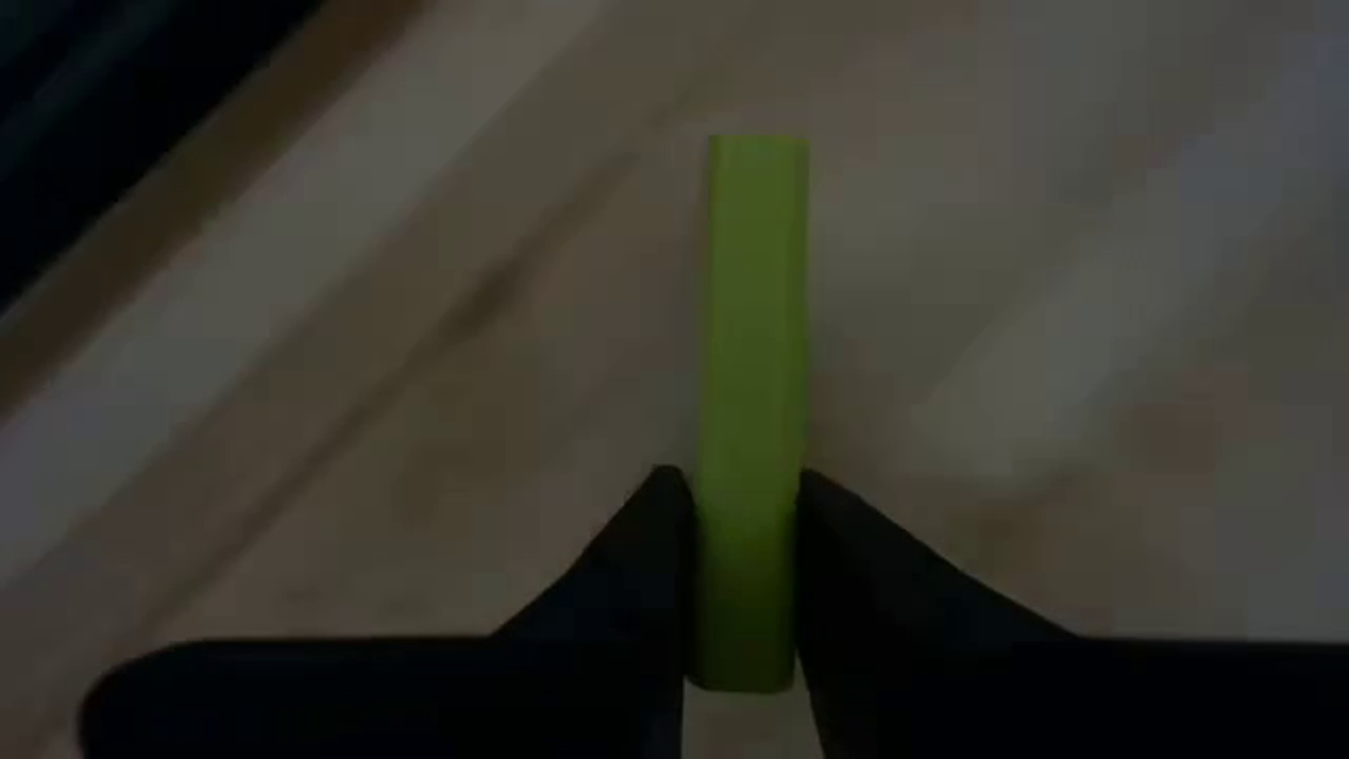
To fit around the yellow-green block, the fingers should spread 15 mm.
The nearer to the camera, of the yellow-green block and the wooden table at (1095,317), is the yellow-green block.
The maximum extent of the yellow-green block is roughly 73 mm.
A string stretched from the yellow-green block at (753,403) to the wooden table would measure 69 mm.
